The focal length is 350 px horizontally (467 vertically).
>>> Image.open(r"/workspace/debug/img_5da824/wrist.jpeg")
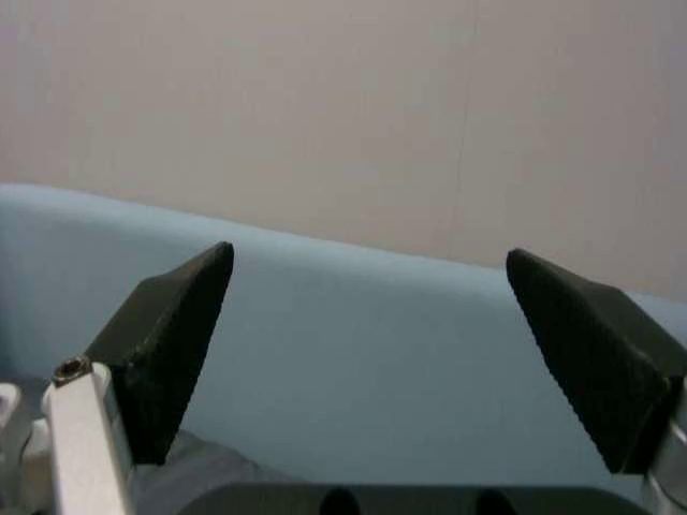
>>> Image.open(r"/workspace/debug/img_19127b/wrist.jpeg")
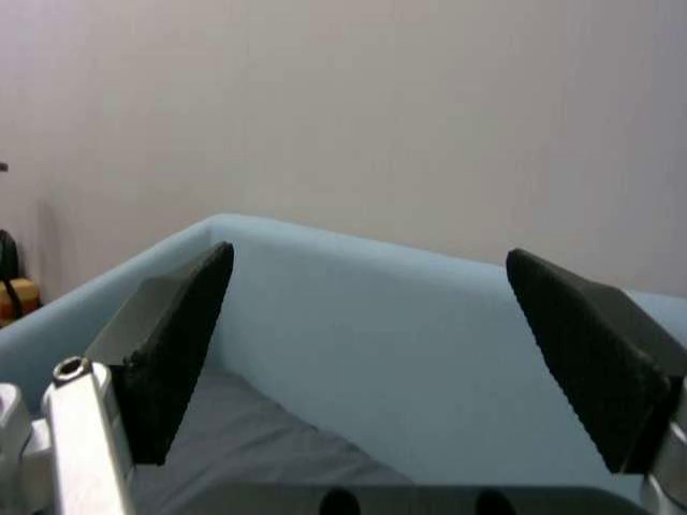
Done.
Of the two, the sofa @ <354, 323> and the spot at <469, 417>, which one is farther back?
sofa @ <354, 323>

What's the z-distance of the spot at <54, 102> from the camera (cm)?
202

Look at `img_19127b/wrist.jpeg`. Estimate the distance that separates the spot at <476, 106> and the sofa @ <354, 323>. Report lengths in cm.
46

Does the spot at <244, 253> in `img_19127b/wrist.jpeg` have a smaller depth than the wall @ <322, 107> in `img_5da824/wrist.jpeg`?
no

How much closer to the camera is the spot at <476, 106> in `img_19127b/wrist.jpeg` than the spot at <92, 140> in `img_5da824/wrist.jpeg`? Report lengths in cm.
17

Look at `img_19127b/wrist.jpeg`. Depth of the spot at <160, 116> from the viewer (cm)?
144

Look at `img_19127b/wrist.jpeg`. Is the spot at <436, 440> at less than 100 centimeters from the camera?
yes

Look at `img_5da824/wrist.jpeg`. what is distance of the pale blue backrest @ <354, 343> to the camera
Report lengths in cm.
71

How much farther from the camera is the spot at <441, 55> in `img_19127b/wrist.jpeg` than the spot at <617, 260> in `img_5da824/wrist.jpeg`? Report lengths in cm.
11

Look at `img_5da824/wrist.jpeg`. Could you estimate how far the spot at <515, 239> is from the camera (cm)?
74

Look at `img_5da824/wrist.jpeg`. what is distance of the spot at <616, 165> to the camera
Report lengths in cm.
67

